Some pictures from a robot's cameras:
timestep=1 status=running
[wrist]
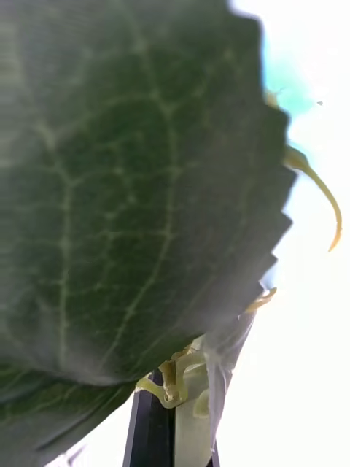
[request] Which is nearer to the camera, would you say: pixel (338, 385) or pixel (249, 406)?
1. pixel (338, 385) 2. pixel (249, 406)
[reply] 1
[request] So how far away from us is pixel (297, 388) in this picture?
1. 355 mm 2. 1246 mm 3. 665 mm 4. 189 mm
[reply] 1
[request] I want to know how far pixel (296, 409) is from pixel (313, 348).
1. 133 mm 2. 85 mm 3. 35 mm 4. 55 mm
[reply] 2
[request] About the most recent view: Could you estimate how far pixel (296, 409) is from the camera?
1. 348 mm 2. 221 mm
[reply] 1
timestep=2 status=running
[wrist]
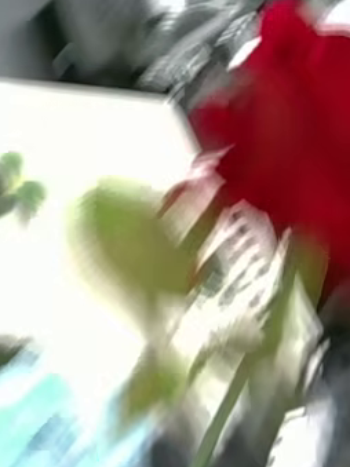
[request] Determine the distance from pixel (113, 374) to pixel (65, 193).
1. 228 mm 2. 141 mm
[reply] 1
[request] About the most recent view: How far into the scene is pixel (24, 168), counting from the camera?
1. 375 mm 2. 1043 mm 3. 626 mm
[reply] 3
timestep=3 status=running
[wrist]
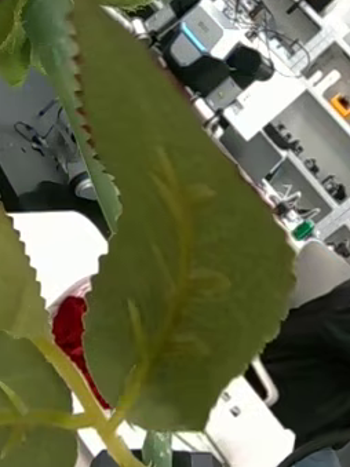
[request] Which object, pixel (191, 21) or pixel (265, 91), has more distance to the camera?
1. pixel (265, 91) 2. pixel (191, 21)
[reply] 1
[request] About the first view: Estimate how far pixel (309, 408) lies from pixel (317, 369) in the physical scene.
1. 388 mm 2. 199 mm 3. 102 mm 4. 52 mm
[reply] 4
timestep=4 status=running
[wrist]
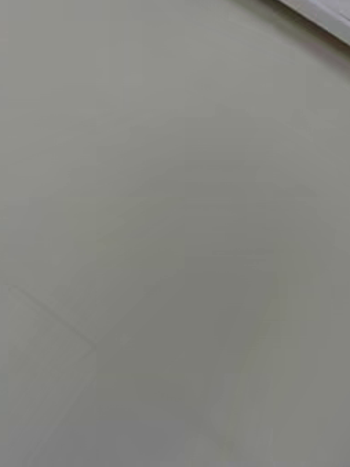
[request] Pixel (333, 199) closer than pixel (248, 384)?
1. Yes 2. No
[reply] 2
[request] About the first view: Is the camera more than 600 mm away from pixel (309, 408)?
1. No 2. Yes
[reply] 1
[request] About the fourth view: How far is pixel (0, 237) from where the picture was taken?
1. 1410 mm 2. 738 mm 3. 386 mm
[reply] 3
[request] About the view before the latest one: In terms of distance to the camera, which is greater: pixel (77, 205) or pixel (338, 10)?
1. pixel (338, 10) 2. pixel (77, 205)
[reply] 1
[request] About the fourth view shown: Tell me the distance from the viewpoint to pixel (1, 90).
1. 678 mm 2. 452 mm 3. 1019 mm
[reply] 2
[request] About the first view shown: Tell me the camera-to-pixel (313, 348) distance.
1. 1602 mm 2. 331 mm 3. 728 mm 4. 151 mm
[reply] 2
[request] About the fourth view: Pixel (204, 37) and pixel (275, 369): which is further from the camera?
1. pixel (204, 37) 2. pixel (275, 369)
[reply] 1
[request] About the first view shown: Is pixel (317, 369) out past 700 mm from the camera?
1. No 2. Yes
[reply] 1
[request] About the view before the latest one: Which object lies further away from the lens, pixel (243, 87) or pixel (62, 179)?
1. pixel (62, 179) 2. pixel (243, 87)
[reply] 1
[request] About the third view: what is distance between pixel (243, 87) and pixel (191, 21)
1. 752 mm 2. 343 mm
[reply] 2
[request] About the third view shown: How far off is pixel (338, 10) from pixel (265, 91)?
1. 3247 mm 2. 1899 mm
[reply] 1
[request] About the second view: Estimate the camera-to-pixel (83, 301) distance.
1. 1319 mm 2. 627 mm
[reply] 2
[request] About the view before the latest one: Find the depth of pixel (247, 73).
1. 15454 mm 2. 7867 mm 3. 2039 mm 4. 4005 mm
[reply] 3
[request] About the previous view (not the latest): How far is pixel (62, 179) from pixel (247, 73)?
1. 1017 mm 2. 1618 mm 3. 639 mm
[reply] 1
